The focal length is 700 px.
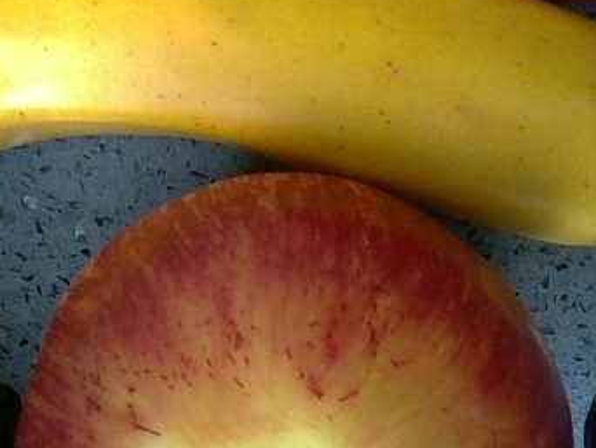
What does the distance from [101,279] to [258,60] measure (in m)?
0.039

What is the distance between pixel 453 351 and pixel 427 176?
3.7 centimetres

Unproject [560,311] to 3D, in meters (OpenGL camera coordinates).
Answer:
(0.051, -0.017, -0.139)

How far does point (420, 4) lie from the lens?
0.101m

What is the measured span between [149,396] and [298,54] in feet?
0.173

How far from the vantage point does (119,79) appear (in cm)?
10.0

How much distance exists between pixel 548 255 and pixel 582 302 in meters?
0.011

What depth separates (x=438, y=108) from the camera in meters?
0.101

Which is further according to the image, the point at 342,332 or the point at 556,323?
the point at 556,323

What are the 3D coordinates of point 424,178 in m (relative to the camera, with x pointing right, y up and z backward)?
(0.019, 0.007, -0.106)

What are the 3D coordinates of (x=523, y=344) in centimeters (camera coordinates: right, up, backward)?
(2.6, -1.4, -8.1)

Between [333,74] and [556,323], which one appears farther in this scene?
[556,323]

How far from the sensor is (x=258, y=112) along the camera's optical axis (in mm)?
101

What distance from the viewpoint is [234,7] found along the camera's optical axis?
9.8 centimetres

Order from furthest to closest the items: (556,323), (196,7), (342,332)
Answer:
(556,323), (196,7), (342,332)

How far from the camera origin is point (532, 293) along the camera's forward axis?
139 millimetres

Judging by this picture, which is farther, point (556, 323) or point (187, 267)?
point (556, 323)

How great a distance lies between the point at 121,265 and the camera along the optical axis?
8.1 centimetres

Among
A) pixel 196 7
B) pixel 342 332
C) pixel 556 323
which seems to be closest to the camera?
pixel 342 332

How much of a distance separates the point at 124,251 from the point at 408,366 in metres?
0.036

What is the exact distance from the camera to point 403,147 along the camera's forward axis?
0.338 ft

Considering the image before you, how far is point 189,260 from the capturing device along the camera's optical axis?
0.077 metres

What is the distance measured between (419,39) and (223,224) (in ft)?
0.134
